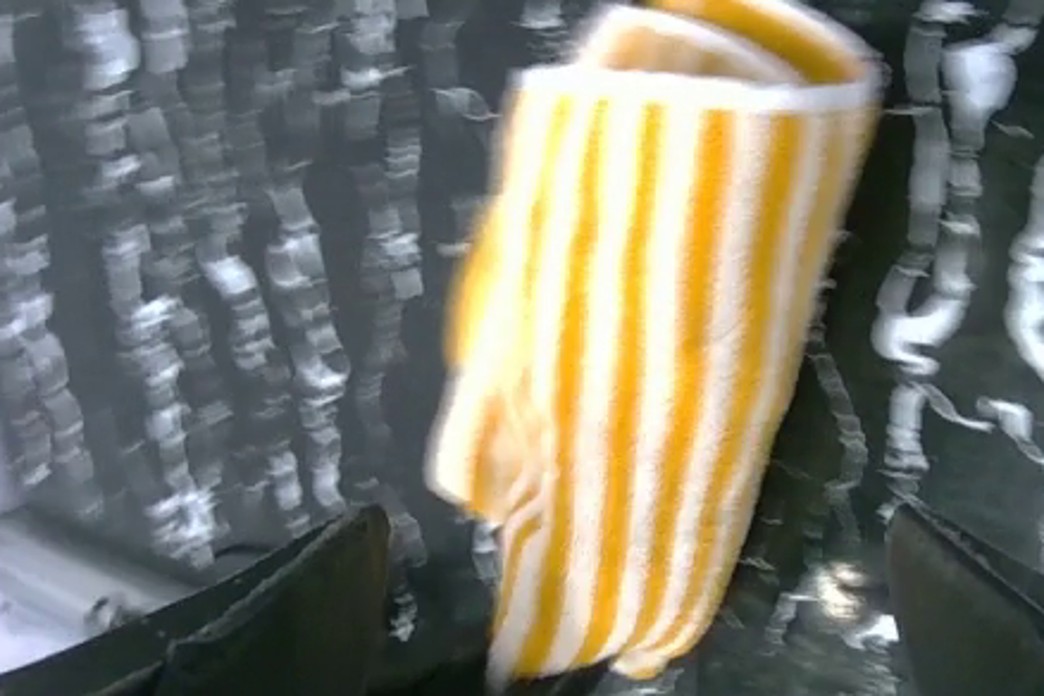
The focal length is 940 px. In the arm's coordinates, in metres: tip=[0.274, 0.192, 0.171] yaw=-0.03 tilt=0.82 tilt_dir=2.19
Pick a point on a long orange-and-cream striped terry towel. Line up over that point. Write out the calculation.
Long orange-and-cream striped terry towel: at (675, 175)
Going straight down, the gripper lands at: (935, 354)
Error right in the picture ≈ -0.054 m
Error up in the picture ≈ 0.053 m
Picture right, in the arm's axes = (cos(yaw), sin(yaw)) = (cos(-0.03), sin(-0.03)) = (1.000, -0.030)
Picture up, in the arm's axes = (-sin(yaw), cos(yaw)) = (0.030, 1.000)
Move = error right * picture right + error up * picture up = -0.054 * (1.000, -0.030) + 0.053 * (0.030, 1.000) = (-0.052, 0.055) m
Goal = tip + move = (0.274, 0.192) + (-0.052, 0.055) = (0.222, 0.247) m
Distance to move = sqrt((-0.052)^2 + 0.055^2) = 0.076 m
Lined up already (within 0.02 m)? 0.076 >= 0.02, so no
